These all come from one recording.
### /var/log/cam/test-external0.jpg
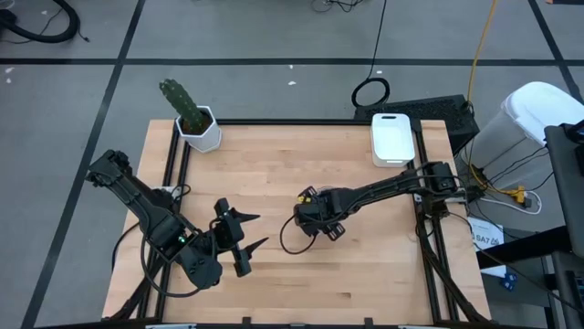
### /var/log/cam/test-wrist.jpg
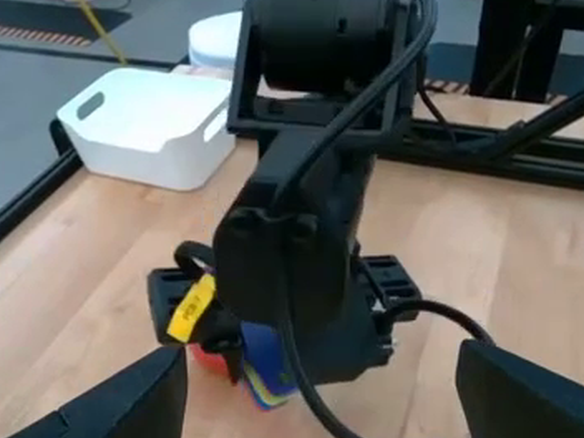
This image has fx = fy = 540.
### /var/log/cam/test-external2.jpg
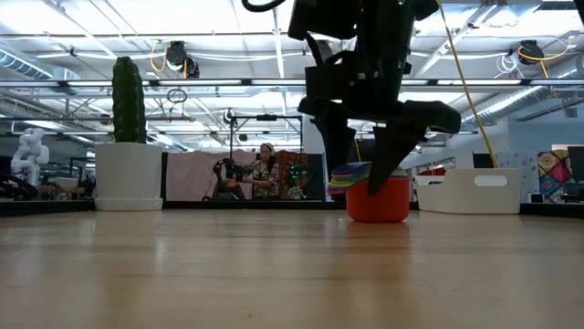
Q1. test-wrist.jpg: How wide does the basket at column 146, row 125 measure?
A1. I'd say 22.4 cm.

